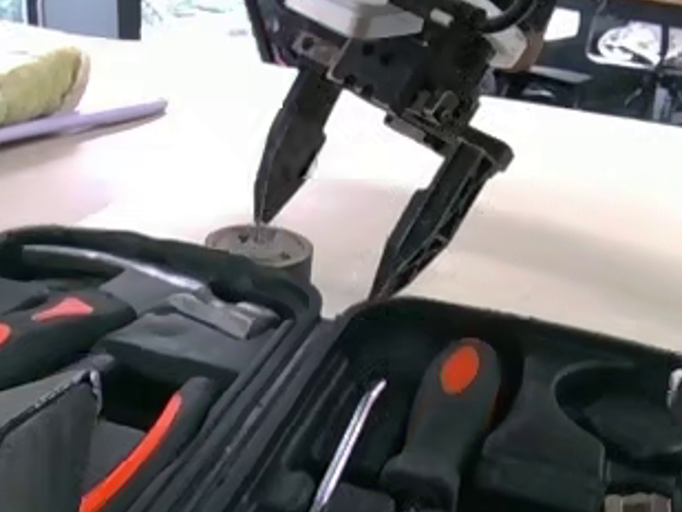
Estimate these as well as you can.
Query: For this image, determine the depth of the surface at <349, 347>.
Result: About 292 millimeters
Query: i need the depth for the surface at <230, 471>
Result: About 220 millimeters
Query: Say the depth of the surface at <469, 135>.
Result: About 336 millimeters
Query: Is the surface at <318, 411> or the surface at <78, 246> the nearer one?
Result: The surface at <318, 411>
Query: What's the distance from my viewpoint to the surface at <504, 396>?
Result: About 280 millimeters
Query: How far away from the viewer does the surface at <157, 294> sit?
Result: About 311 millimeters
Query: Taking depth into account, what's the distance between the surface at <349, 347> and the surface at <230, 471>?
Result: About 82 millimeters
